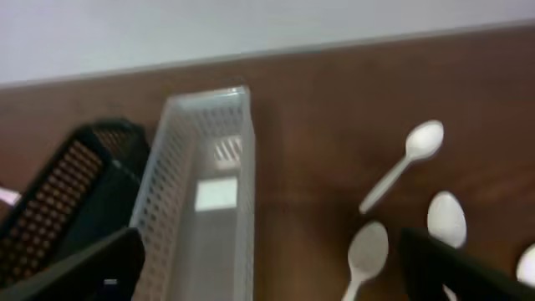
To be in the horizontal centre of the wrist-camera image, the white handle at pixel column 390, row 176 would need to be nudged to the left.
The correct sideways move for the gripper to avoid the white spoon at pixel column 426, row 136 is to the left.
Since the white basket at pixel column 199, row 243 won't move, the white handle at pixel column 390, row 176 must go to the left in the image to meet it.
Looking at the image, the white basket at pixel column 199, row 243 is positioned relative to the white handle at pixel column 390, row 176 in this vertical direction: down.
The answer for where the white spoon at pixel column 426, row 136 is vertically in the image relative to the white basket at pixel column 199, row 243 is up.
